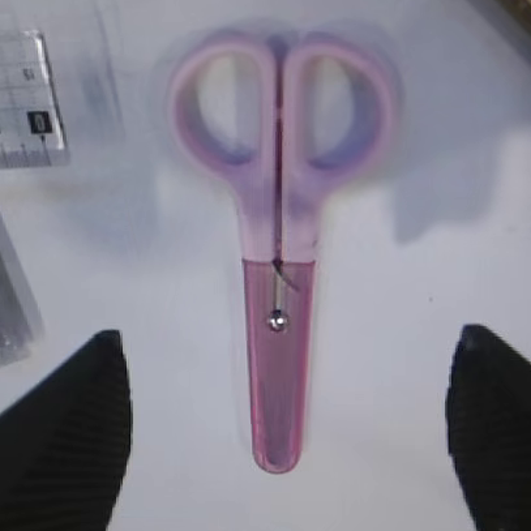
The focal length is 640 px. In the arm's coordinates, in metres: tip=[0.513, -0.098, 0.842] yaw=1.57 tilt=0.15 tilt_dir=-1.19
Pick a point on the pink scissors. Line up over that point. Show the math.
Pink scissors: pixel (279, 251)
Going straight down, the gripper lands at: (306, 236)
Error right in the image ≈ -0.007 m
Error up in the image ≈ -0.004 m
Image right, in the arm's axes = (cos(yaw), sin(yaw)) = (cos(1.57), sin(1.57)) = (0.001, 1.000)
Image up, in the arm's axes = (-sin(yaw), cos(yaw)) = (-1.000, 0.001)
Move = error right × image right + error up × image up = -0.007 × (0.001, 1.000) + (-0.004) × (-1.000, 0.001) = (0.004, -0.007) m
New position = tip + move = (0.513, -0.098) + (0.004, -0.007) = (0.517, -0.105) m
Length of the move = √(0.004² + (-0.007)²) = 0.008 m
Lined up already (within 0.02 m)? 0.008 < 0.02, so yes
